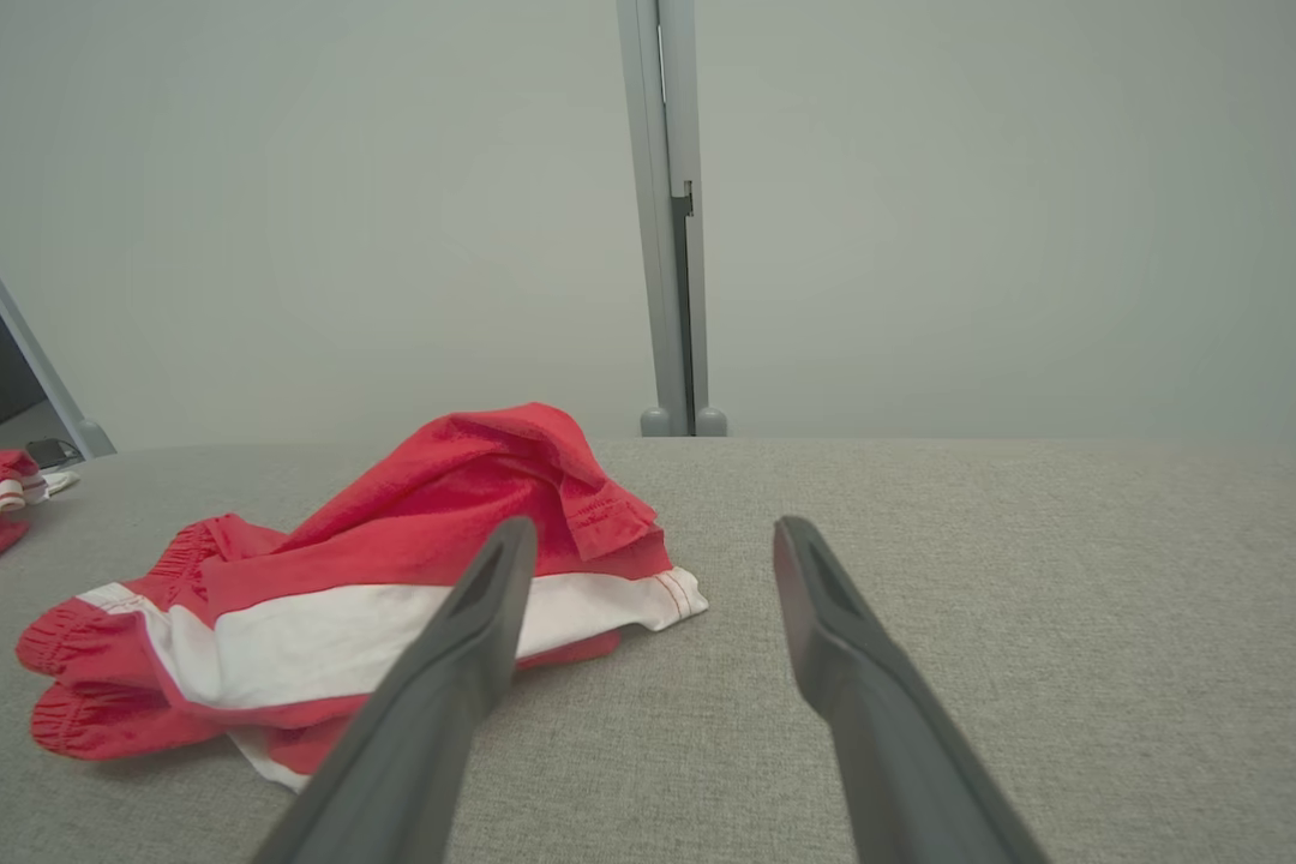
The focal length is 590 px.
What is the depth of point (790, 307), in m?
0.676
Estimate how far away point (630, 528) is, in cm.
23.6
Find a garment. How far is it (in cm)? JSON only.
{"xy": [240, 646], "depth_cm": 19.7}
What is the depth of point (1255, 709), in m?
0.211
